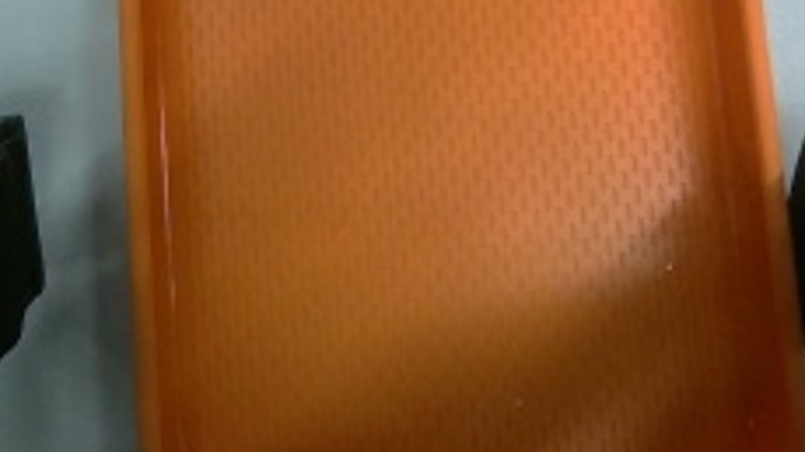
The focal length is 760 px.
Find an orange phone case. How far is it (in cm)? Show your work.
Pixel: (467, 320)
Opposite edges: (126, 132), (773, 106)
Size in the image = √((773 - 126)² + (132 - 106)²) = 648 px
Actual size ≈ 7.9 cm
Depth = focal length · actual size / size in the image = 760 · 7.9 / 648 = 9.3 cm
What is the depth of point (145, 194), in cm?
9.4
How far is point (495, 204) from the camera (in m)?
0.088
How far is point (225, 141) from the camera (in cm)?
9.8
